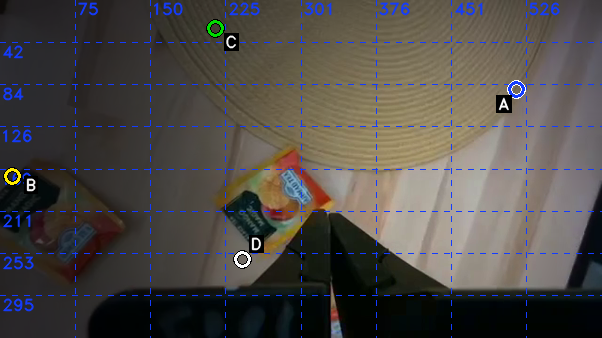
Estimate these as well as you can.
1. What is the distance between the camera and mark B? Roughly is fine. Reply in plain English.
Seen from the camera, mark B lies at a depth of 239 mm.
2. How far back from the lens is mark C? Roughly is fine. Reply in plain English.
Mark C has a depth from the camera of 261 mm.
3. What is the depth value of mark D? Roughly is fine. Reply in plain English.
The distance from the camera to mark D is 290 mm.
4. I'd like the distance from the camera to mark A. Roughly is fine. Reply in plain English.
The camera is separated from mark A by 327 mm.
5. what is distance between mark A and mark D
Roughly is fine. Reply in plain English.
The estimated distance from mark D to mark A is 339 mm.
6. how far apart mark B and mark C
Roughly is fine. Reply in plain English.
A straight line from mark B to mark C would be 201 mm long.
